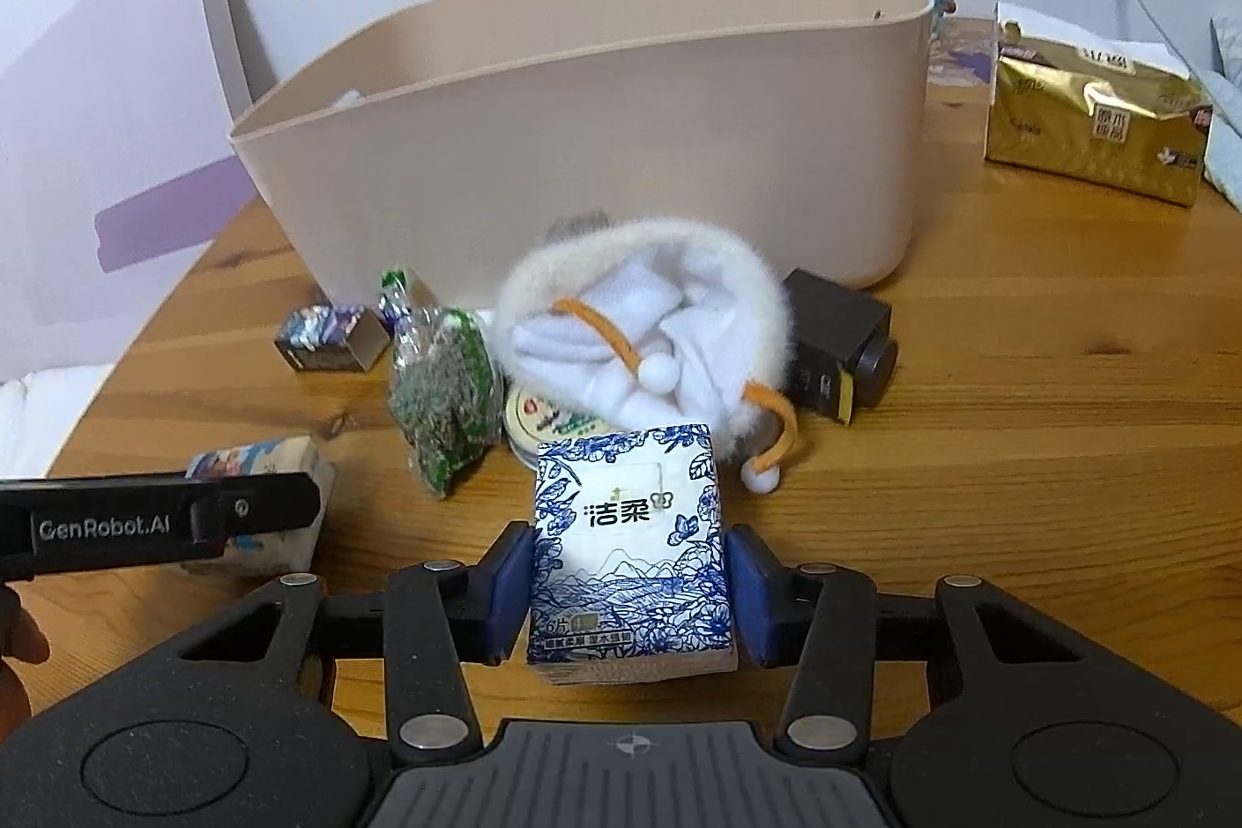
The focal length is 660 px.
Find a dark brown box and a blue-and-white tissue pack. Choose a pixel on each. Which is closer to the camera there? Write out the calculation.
Dark brown box: pixel (841, 342), depth ≈ 20.2 cm
Blue-and-white tissue pack: pixel (633, 552), depth ≈ 13.6 cm
Comparison: 13.6 < 20.2
Closer to the camera: blue-and-white tissue pack
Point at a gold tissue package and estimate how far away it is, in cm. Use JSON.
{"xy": [1096, 117], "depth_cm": 26.0}
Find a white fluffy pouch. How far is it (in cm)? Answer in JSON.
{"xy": [647, 323], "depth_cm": 20.6}
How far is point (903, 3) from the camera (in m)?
0.23
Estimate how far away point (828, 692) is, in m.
0.07
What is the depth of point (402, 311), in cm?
24.8
